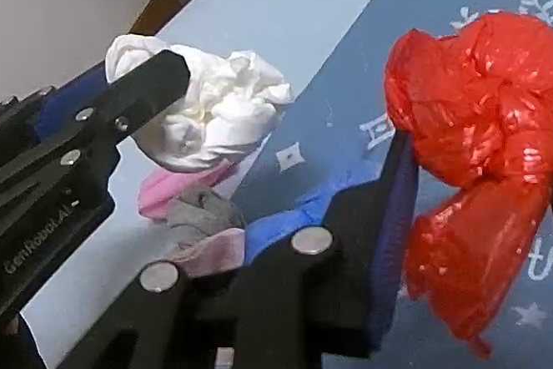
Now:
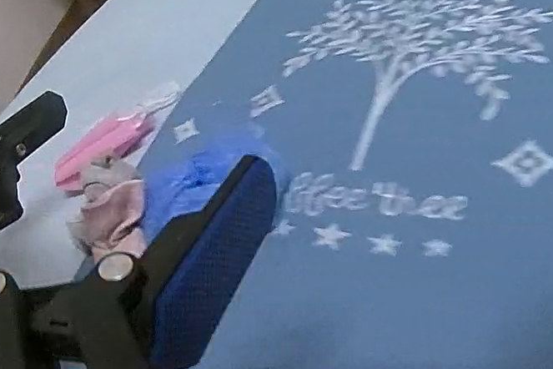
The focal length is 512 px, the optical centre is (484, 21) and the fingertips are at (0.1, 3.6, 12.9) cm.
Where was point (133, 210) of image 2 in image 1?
[231, 261]
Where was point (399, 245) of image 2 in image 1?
[546, 317]
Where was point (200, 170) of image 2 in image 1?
[307, 215]
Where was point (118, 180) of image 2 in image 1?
[213, 225]
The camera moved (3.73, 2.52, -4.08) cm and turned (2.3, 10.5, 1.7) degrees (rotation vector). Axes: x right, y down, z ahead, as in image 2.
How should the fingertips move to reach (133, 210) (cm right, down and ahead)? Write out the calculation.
In image 1: (231, 261)
Lens distortion: noticeable, but triangulation still works here
Corrected for the turn = (231, 261) rotated by (-2.3, -10.5, -1.7) degrees = (103, 327)
Shift in y = 327 - 210 = 117 px
Pixels from centre = 327 - 21 = 306 px
Depth = (focal length * move down - pixels from centre * move ahead) / shift = (512 * 2.52 - 306 * (-4.08)) / 117 = (1290.24 - (-1248.48)) / 117 = 2538.72 / 117 = 21.7 cm
Right of the camera: about -19.2 cm
Down from the camera: about 10.3 cm
Offset = (right, down, depth) - fingertips = (-19.2, 10.3, 21.7) - (0.1, 3.6, 12.9) = (-19.3, 6.7, 8.8) cm
Between the fingers? no
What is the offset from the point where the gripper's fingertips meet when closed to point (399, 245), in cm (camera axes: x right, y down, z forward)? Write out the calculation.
In image 1: (546, 317)
Lens distortion: too large to triangulate
Depth: about 22.9 cm
Right of the camera: about -4.1 cm
Down from the camera: about 10.8 cm
Offset = (right, down, depth) - fingertips = (-4.1, 10.8, 22.9) - (0.1, 3.6, 12.9) = (-4.2, 7.2, 10.0) cm
Between the fingers? no
